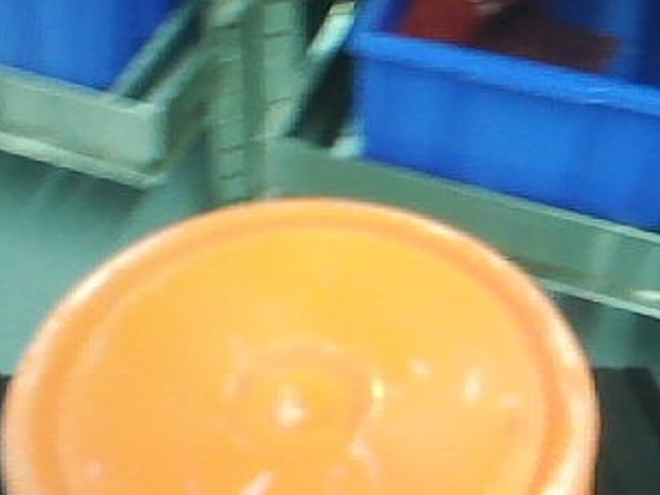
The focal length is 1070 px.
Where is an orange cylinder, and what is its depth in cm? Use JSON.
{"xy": [300, 422], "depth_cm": 9.1}
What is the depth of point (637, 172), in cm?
109.6
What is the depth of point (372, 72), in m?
1.098
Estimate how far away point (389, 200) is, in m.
1.167
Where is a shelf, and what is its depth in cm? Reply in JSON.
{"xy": [559, 250], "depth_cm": 114.3}
